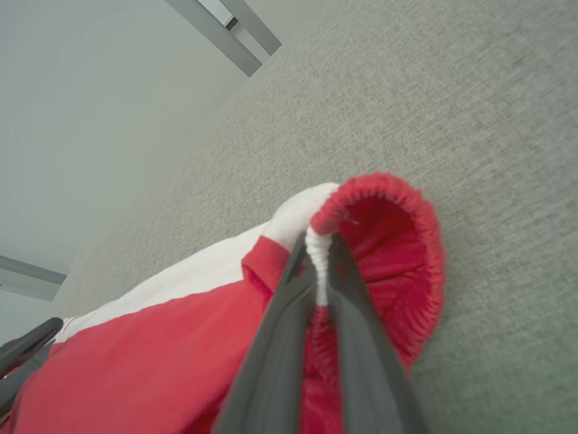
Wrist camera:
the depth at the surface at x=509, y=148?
Its depth is about 9.0 cm.
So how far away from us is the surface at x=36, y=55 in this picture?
It's roughly 56.0 cm from the lens.
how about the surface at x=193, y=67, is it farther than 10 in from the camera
Yes
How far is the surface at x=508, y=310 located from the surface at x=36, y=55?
Around 78.9 cm.
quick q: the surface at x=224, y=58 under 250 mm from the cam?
No
